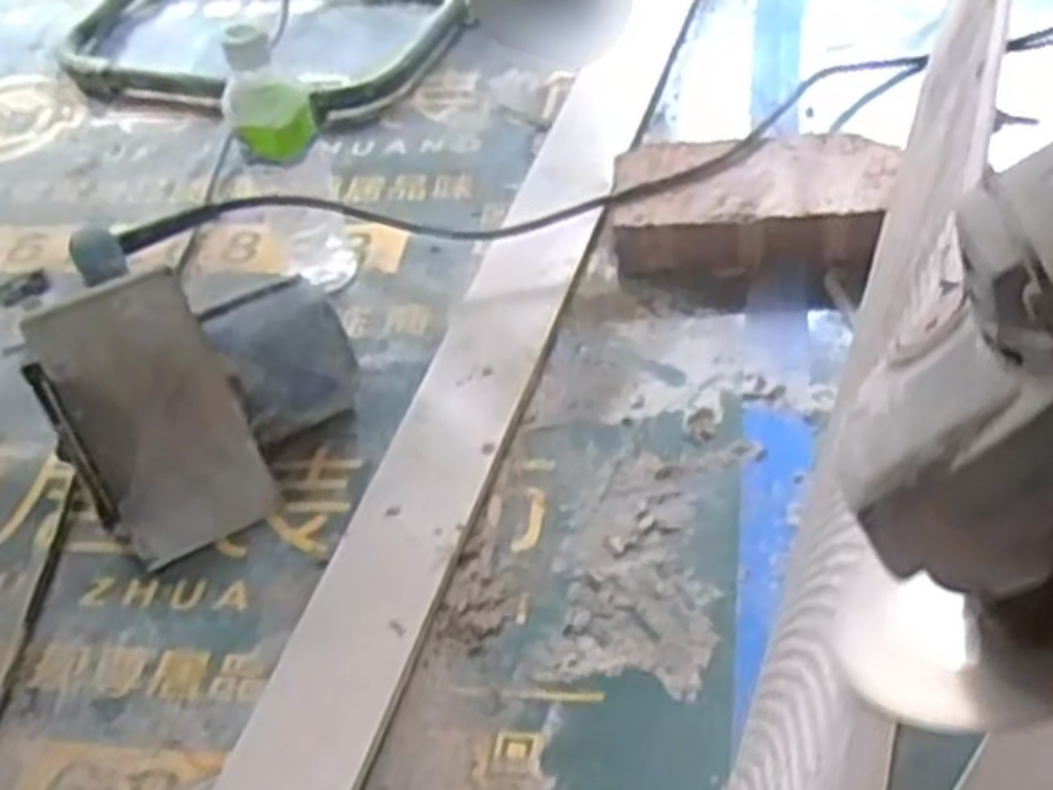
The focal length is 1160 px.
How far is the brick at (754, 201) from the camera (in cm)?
89.9
